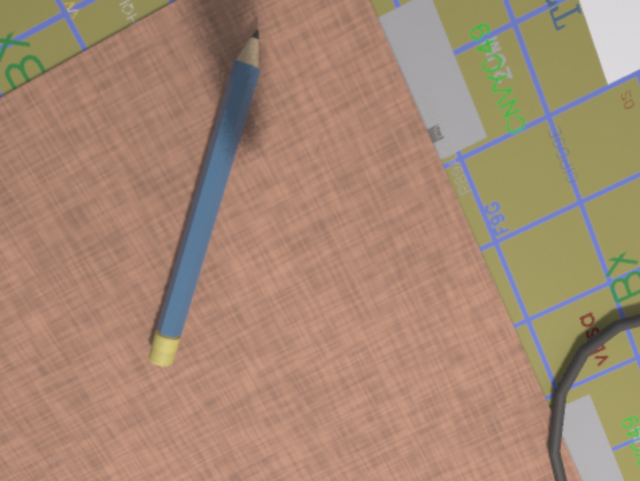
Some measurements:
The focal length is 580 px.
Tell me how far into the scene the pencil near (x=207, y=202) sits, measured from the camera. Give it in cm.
It's roughly 23.1cm from the lens.
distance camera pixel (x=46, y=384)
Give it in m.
It's roughly 0.253m from the lens.
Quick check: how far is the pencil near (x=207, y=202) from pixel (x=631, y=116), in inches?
My estimate is 6.9in.
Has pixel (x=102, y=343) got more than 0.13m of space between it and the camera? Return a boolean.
true
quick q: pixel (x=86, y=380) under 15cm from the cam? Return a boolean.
false
